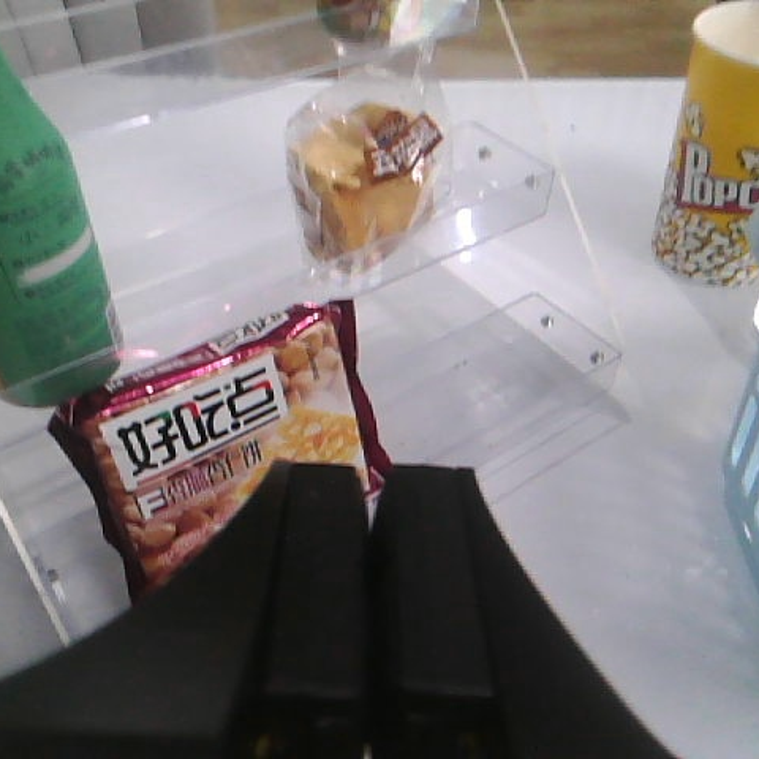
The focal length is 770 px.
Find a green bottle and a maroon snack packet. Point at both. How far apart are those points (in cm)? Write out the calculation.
Green bottle: pixel (2, 222), depth ≈ 28.9 cm
Maroon snack packet: pixel (223, 451), depth ≈ 35.1 cm
Gap in the image plane ≈ 11.7 cm
Depth gap = 35.1 − 28.9 = 6.2 cm
Total distance = √(gap in the image plane² + depth gap²) = √(11.7² + 6.2²) = 13.2 cm
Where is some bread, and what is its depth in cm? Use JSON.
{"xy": [361, 173], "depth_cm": 39.2}
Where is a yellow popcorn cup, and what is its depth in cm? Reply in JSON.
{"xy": [753, 143], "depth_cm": 49.8}
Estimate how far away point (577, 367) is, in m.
0.523
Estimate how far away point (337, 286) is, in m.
0.407
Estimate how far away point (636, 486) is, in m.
0.451
